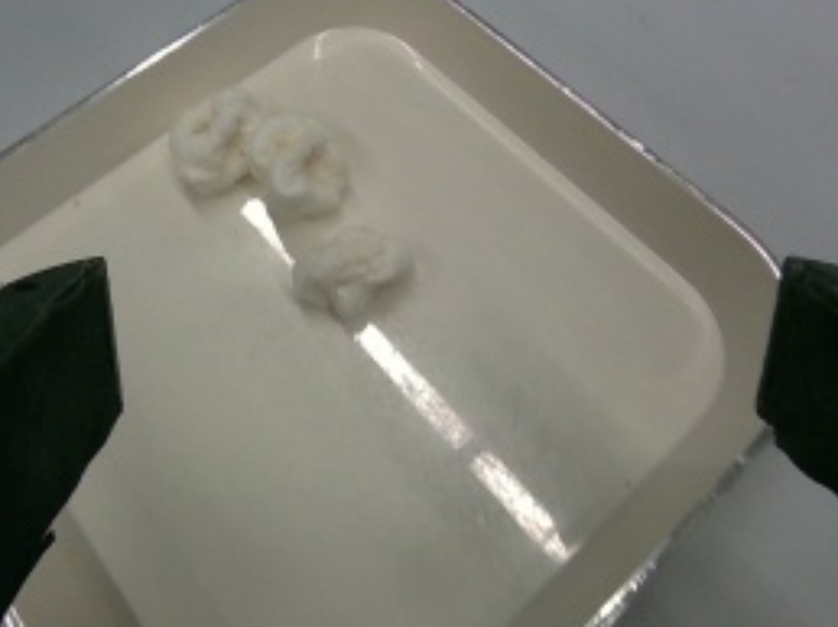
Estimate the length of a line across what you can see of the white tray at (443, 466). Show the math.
True span ≈ 14.6 cm
Opposite edges: (52, 549), (655, 161)
Span in pixels = √((655 - 52)² + (549 - 161)²) = 717 px
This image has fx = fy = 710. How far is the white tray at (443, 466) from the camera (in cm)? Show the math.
Depth = focal length × true span / span in pixels = 710 × 14.6 / 717 = 14.5 cm
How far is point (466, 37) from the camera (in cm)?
17.2
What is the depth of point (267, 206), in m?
0.169
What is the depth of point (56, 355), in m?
0.078
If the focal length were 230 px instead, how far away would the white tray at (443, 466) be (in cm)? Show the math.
Depth = focal length × true span / span in pixels = 230 × 14.6 / 717 = 4.7 cm
